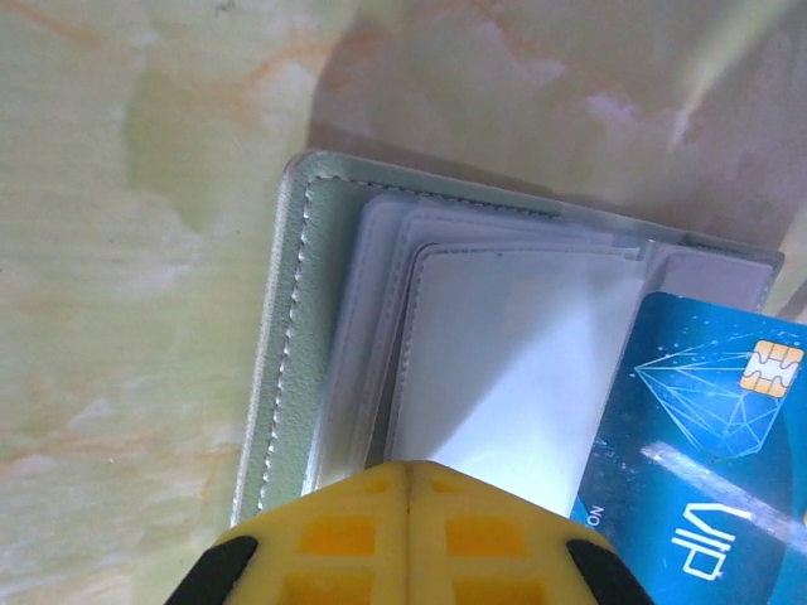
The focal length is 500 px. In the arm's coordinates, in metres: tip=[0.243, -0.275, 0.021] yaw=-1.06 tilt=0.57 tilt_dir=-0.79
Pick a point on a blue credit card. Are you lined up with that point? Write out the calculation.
Blue credit card: pixel (687, 387)
Spot straight below the gripper: (409, 456)
Error right in the image ≈ 0.062 m
Error up in the image ≈ 0.005 m
Image right, in the arm's axes = (cos(yaw), sin(yaw)) = (cos(-1.06), sin(-1.06)) = (0.489, -0.872)
Image up, in the arm's axes = (-sin(yaw), cos(yaw)) = (0.872, 0.489)
Move = error right × image right + error up × image up = 0.062 × (0.489, -0.872) + 0.005 × (0.872, 0.489) = (0.035, -0.052) m
New position = tip + move = (0.243, -0.275) + (0.035, -0.052) = (0.278, -0.327) m
Distance to move = √(0.035² + (-0.052)²) = 0.063 m
Lined up (within 0.02 m)? 0.063 ≥ 0.02, so no
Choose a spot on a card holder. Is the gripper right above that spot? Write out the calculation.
Card holder: pixel (329, 189)
Spot straight below the gripper: (409, 456)
Error right in the image ≈ -0.012 m
Error up in the image ≈ 0.052 m
Image right, in the arm's axes = (cos(yaw), sin(yaw)) = (cos(-1.06), sin(-1.06)) = (0.489, -0.872)
Image up, in the arm's axes = (-sin(yaw), cos(yaw)) = (0.872, 0.489)
Move = error right × image right + error up × image up = -0.012 × (0.489, -0.872) + 0.052 × (0.872, 0.489) = (0.039, 0.036) m
New position = tip + move = (0.243, -0.275) + (0.039, 0.036) = (0.282, -0.239) m
Distance to move = √(0.039² + 0.036²) = 0.053 m
Lined up (within 0.02 m)? 0.053 ≥ 0.02, so no
